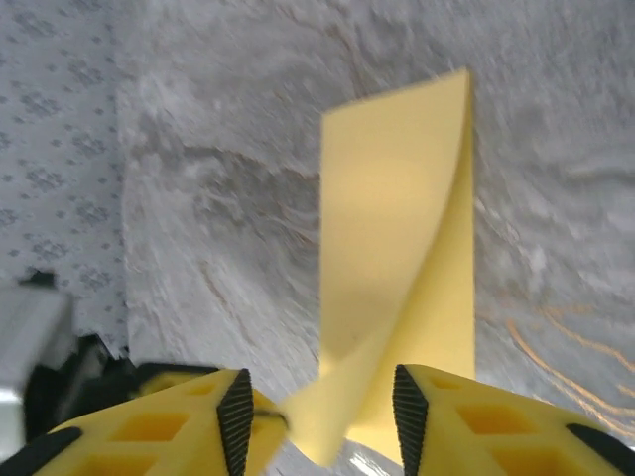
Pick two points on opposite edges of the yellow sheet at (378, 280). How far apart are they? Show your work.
Real size ≈ 19.1 cm
Opposite edges: (378, 97), (378, 450)
Apparent size = 450 − 97 = 353 px
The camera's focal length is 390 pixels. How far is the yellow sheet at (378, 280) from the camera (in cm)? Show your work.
Distance = focal length × real size ÷ apparent size = 390 × 19.1 ÷ 353 = 21.1 cm
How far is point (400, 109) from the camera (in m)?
0.186
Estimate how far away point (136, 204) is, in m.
0.556
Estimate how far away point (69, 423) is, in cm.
6.6
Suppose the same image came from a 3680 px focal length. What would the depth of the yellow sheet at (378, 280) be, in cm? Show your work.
Distance = focal length × real size ÷ apparent size = 3680 × 19.1 ÷ 353 = 199.1 cm
